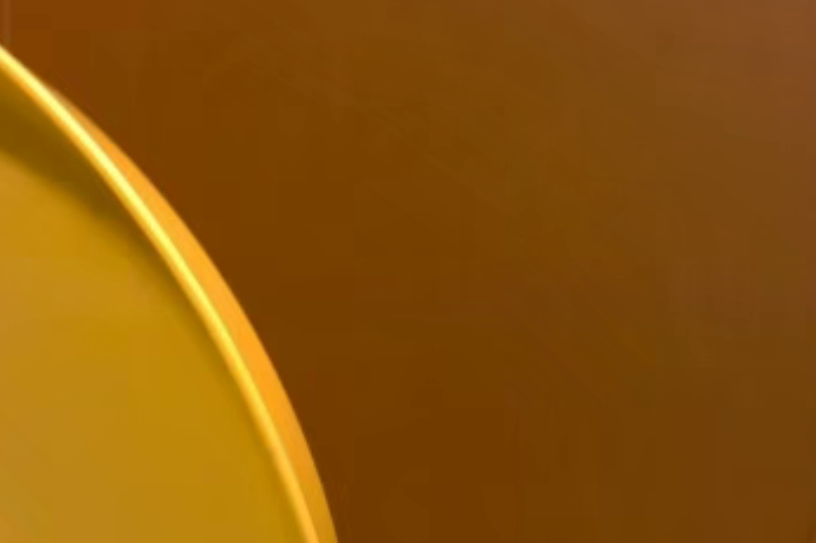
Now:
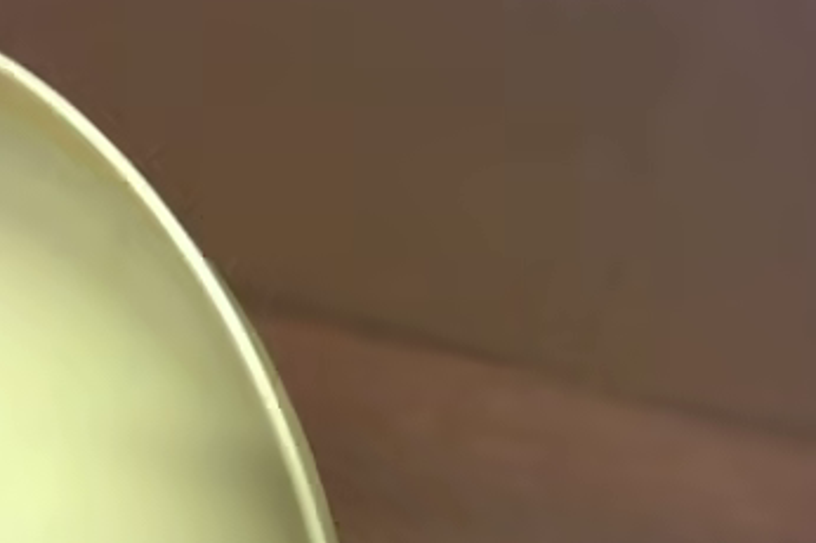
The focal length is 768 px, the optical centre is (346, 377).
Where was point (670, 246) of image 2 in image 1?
out of view
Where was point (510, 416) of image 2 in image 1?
out of view
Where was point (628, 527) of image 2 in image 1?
out of view
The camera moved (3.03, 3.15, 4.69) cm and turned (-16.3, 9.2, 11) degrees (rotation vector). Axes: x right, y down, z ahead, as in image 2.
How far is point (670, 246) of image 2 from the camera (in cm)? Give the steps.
Same point in image 1: out of view, so can't triangulate
Depth by eye ~ 39.6 cm
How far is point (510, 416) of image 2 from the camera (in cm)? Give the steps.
Same point in image 1: out of view, so can't triangulate
Depth by eye ~ 41.1 cm
